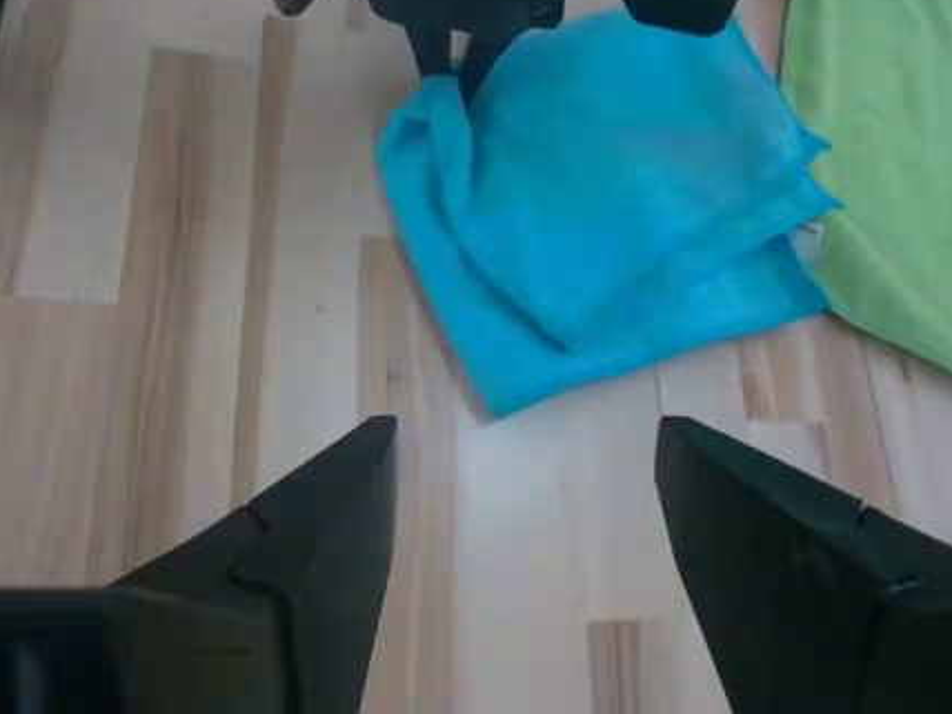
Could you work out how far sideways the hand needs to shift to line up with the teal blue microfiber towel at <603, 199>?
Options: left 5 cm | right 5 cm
right 5 cm
